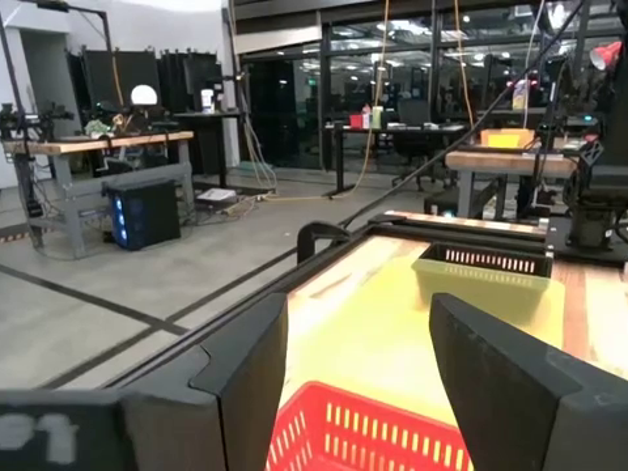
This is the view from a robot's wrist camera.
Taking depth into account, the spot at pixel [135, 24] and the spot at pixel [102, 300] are 127.3 in apart.
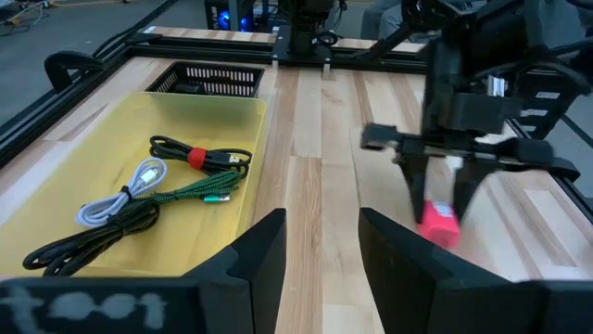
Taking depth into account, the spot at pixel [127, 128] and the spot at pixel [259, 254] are 15.6 in apart.
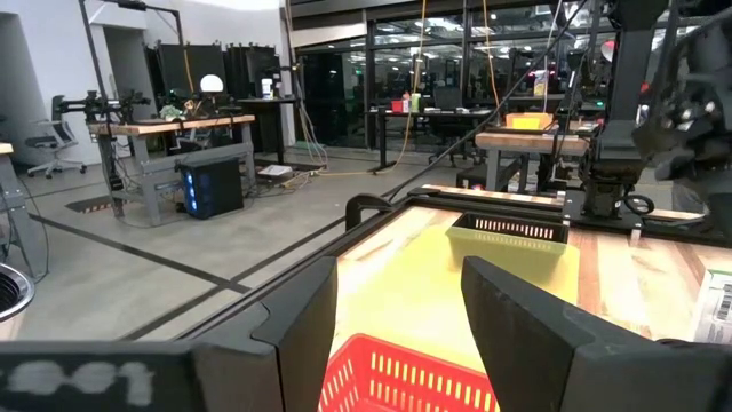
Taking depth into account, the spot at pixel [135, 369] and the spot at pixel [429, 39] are 210.3 in apart.
